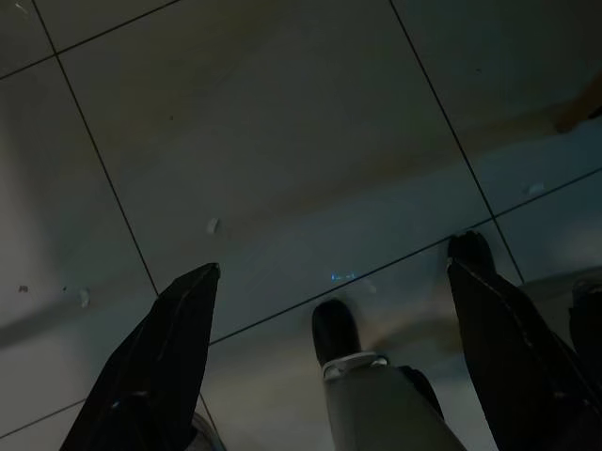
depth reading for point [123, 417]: 6cm.
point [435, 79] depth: 69cm.
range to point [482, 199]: 65cm.
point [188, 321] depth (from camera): 9cm.
